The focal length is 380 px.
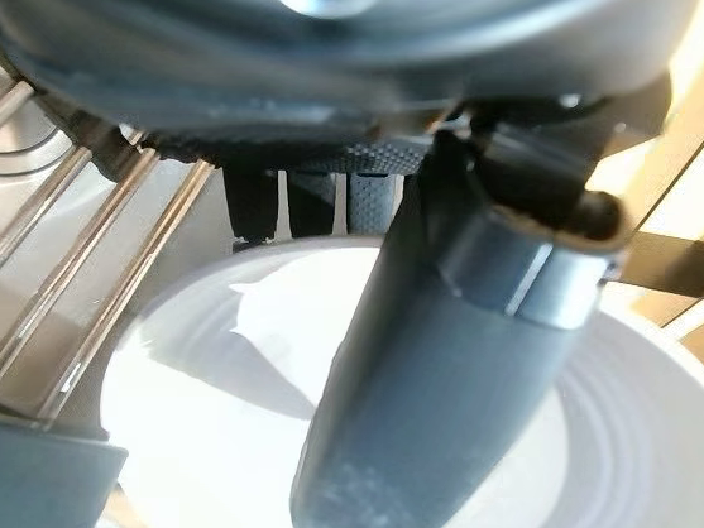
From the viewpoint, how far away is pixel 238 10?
4.0cm

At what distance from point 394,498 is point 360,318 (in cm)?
4.0

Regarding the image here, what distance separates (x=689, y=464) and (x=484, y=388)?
11.5 cm

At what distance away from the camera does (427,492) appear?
73 mm

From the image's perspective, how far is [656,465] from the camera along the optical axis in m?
0.127

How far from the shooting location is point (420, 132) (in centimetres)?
5.8

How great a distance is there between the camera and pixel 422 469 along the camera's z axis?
7.1 centimetres

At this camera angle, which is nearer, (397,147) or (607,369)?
(397,147)

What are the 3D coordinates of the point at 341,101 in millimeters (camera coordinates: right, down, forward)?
(-1, -21, 52)

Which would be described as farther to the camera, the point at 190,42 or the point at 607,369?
the point at 607,369

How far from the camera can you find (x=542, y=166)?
0.180 feet

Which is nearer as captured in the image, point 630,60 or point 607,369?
point 630,60

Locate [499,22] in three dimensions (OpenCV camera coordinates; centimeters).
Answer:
(1.7, -2.7, 4.5)

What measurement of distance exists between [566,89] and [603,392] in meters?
0.111

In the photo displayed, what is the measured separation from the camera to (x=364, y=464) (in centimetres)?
7.2

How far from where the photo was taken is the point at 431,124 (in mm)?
57

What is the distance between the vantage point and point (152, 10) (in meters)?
0.040

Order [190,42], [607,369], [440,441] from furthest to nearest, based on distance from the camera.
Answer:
[607,369]
[440,441]
[190,42]

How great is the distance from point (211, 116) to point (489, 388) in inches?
2.33

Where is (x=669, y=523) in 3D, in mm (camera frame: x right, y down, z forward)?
(114, 94, 129)

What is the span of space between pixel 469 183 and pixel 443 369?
29 mm

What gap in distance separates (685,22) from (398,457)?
0.082m

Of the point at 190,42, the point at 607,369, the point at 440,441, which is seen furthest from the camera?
the point at 607,369
